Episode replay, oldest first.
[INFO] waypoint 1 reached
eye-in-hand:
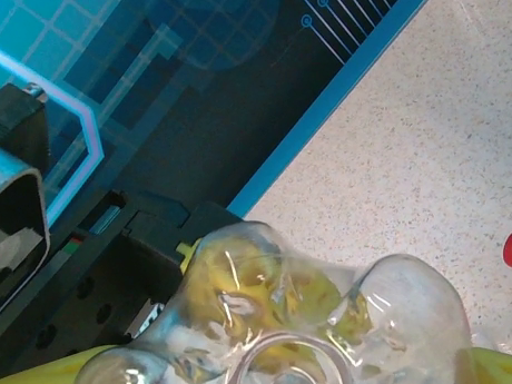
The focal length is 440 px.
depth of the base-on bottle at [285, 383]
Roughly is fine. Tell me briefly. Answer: The depth of the base-on bottle at [285, 383] is 6 cm.
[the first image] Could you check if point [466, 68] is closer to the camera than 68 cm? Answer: Yes.
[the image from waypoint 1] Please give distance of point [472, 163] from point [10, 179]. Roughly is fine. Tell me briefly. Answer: distance from point [472, 163] to point [10, 179] is roughly 43 cm
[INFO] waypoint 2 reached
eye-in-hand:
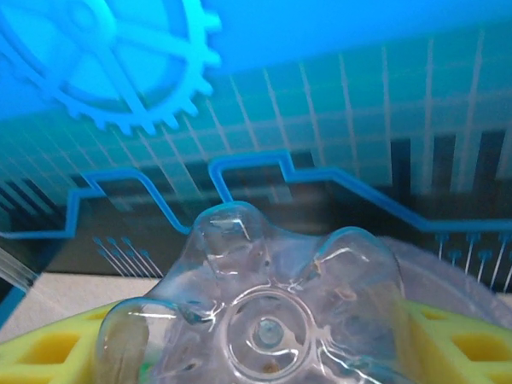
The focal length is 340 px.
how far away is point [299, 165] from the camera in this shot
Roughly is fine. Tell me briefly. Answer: From the viewpoint of this photo, point [299, 165] is 41 cm away.
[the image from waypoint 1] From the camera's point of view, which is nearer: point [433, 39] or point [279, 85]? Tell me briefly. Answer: In the depth comparison of point [433, 39] and point [279, 85], the closer one is point [433, 39].
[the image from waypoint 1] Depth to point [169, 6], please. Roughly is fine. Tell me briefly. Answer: Looking through the camera, point [169, 6] is about 57 cm away.
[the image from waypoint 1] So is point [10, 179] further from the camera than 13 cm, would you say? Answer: No.
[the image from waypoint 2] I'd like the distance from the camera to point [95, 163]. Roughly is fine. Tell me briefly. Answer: Along the camera's viewing axis, point [95, 163] is 50 cm out.
